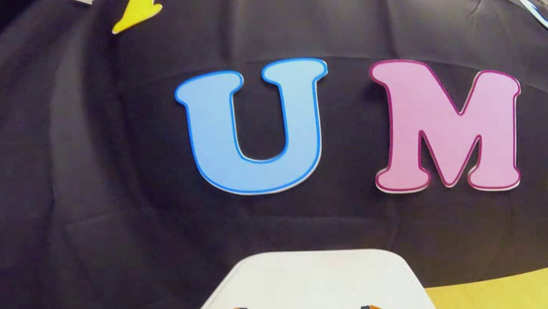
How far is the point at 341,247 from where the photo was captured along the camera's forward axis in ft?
1.670

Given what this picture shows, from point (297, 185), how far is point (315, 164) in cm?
6.5

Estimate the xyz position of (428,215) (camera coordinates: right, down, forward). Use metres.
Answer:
(0.337, 0.134, 0.444)

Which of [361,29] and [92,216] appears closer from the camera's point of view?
[361,29]

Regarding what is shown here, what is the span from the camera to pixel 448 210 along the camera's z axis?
427mm

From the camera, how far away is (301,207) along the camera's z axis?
20.19 inches

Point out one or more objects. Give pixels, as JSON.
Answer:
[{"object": "black cloth wall", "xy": [62, 176]}]

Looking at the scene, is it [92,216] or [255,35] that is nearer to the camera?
[255,35]

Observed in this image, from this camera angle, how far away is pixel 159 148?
0.579 m

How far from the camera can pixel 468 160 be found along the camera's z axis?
1.297 ft

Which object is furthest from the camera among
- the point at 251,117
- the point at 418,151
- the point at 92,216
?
the point at 92,216

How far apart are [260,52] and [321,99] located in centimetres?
17.3

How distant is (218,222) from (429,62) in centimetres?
62.8

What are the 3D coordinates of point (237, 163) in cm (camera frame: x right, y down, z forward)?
(-7.7, 2.0, 52.1)

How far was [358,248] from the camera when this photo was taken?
1.641ft

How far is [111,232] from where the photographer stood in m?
0.601

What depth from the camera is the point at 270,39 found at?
478mm

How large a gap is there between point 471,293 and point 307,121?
0.644m
